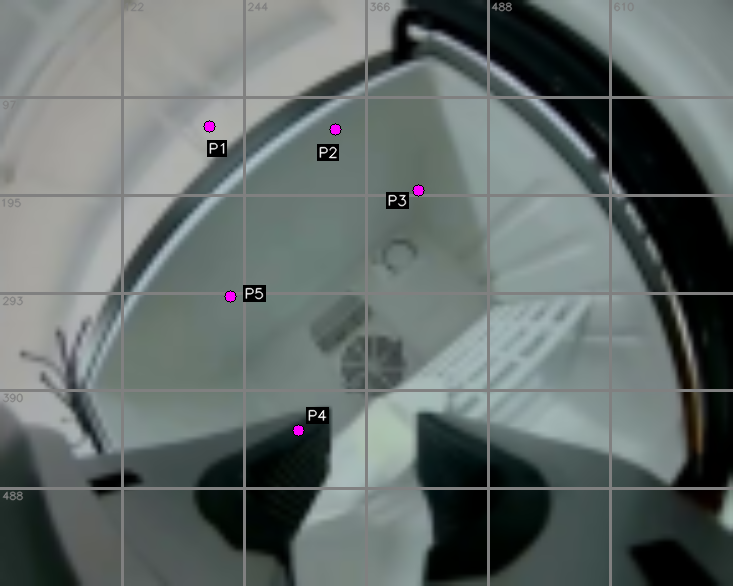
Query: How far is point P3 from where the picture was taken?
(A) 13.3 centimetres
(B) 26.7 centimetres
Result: (B) 26.7 centimetres
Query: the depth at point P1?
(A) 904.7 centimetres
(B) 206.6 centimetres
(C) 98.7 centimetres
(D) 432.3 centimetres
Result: (B) 206.6 centimetres
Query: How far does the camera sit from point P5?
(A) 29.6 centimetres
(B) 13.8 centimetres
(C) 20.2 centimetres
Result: (C) 20.2 centimetres
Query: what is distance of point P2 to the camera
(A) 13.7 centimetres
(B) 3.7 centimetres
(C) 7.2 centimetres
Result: (A) 13.7 centimetres
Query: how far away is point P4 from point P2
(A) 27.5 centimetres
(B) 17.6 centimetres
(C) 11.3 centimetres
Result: (B) 17.6 centimetres
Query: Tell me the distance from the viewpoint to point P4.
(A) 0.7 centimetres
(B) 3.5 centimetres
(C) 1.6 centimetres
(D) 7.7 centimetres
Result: (D) 7.7 centimetres
